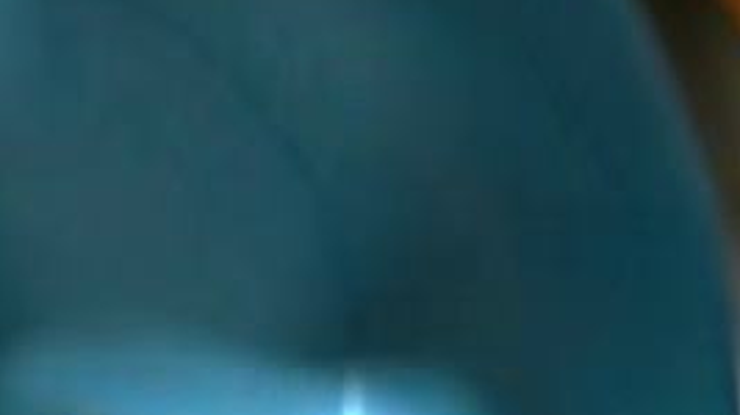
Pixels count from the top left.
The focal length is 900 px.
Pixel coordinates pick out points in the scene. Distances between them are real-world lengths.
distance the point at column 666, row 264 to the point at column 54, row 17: 4 inches
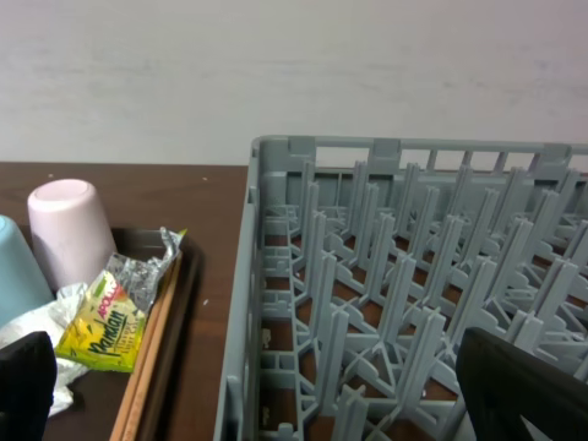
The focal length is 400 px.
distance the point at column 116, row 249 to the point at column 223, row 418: 12 inches
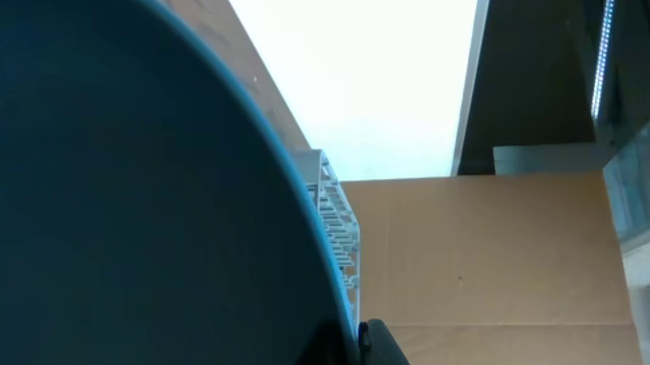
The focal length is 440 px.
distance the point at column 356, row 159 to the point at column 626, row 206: 107 inches
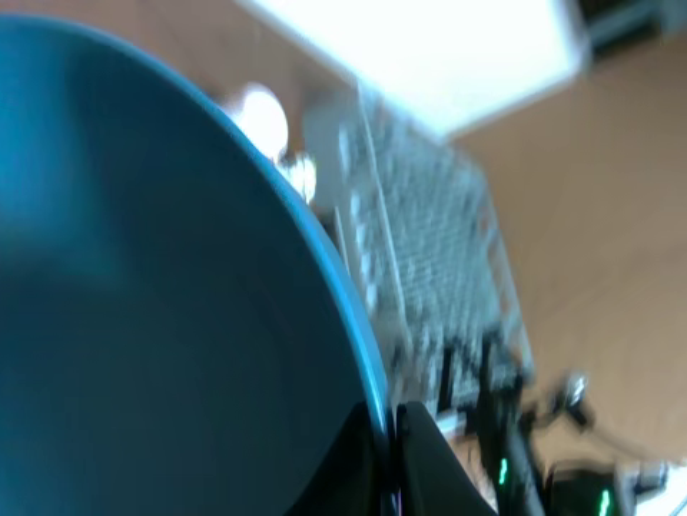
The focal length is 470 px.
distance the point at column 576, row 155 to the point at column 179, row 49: 33 inches
